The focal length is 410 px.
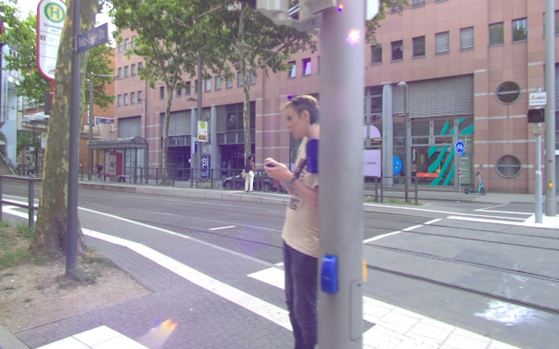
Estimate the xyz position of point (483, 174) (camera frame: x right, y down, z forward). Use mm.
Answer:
(11587, -29, 24107)

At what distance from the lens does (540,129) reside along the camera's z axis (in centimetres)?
2247

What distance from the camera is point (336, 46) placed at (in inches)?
83.1

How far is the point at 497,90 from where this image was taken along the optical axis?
2397 cm

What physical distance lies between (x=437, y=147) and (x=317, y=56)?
1008 inches

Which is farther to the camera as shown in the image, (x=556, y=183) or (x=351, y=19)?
(x=556, y=183)

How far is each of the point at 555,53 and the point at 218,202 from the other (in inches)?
757

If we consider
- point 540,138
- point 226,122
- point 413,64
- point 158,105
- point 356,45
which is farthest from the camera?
point 158,105

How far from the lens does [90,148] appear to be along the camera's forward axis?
54276 millimetres

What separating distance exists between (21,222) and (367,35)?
8668 mm

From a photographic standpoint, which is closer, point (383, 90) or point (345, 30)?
point (345, 30)

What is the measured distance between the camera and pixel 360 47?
2.09 metres

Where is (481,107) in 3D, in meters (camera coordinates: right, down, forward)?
(11.52, -3.78, 24.10)

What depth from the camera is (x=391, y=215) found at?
41.6 feet

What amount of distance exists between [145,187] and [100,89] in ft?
50.3

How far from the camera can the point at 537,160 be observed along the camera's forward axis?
22.6 metres

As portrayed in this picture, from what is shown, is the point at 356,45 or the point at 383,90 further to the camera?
the point at 383,90

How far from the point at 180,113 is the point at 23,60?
1488cm

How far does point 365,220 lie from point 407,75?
697 inches

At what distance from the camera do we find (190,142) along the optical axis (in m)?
39.6

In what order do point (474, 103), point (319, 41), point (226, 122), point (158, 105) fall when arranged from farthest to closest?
point (158, 105), point (226, 122), point (474, 103), point (319, 41)

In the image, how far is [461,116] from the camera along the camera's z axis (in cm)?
2536

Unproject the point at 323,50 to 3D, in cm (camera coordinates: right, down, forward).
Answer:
(24, -67, 225)
